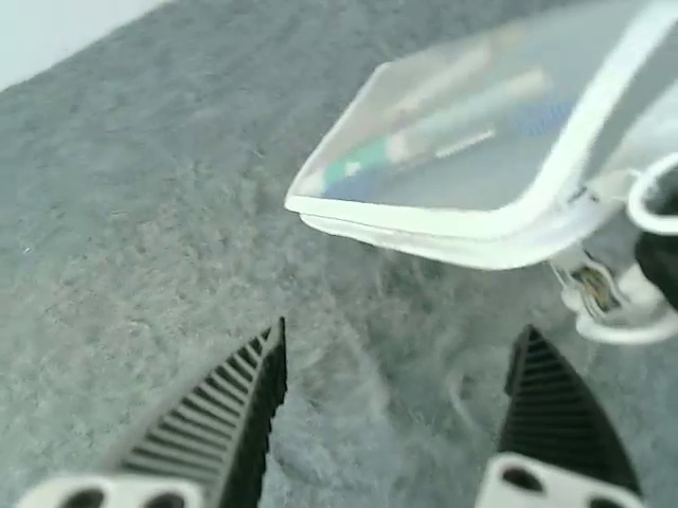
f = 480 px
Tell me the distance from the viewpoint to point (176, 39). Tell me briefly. The scene depth at point (176, 39) is 34.8 cm.
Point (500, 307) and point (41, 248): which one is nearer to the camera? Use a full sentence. The nearer to the camera, of point (500, 307) and point (41, 248), is point (500, 307).
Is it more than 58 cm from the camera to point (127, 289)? No
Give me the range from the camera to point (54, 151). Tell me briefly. The camera sees point (54, 151) at a depth of 34.3 cm.
